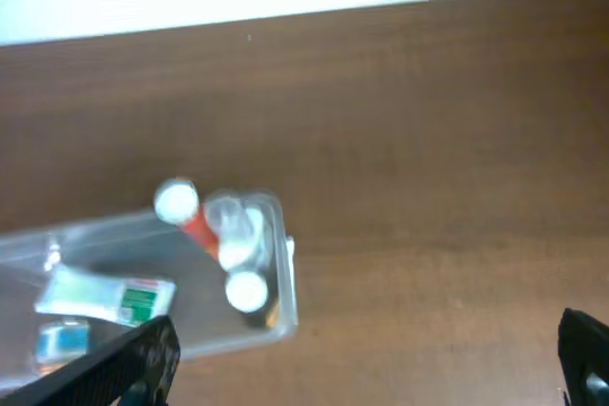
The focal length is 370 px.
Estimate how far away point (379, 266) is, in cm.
40.9
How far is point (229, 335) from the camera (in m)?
0.386
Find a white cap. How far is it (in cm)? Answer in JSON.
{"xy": [247, 289], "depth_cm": 29.0}
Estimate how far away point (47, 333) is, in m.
0.355
